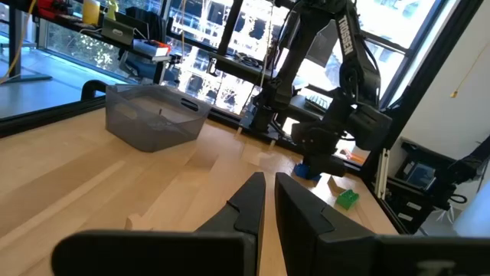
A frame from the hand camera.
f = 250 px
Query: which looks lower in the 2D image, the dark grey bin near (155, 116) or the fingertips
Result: the fingertips
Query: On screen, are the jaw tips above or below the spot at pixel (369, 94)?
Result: below
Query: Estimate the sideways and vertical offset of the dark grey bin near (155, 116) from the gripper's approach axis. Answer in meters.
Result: left by 0.18, down by 0.06
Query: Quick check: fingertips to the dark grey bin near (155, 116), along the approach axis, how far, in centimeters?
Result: 35
